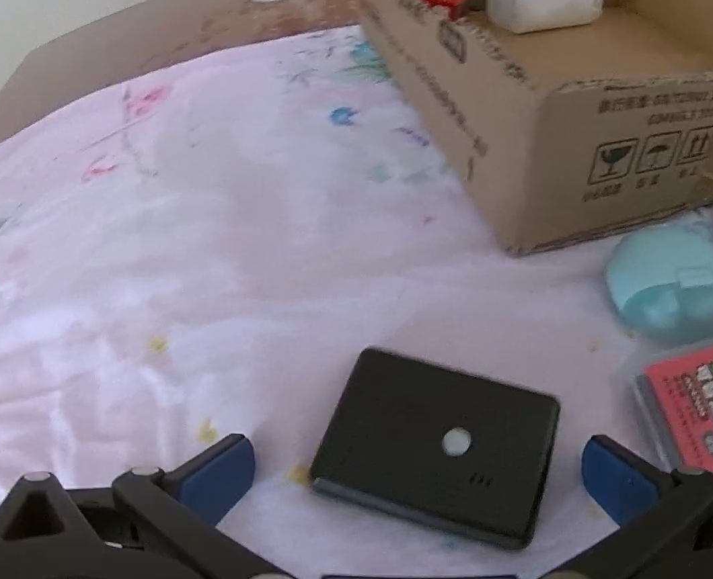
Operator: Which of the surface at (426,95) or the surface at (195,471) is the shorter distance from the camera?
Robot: surface at (195,471)
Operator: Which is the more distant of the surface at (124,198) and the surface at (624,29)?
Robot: surface at (624,29)
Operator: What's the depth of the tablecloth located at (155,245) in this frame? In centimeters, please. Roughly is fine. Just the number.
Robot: 21
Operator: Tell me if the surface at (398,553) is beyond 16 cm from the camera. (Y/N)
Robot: N
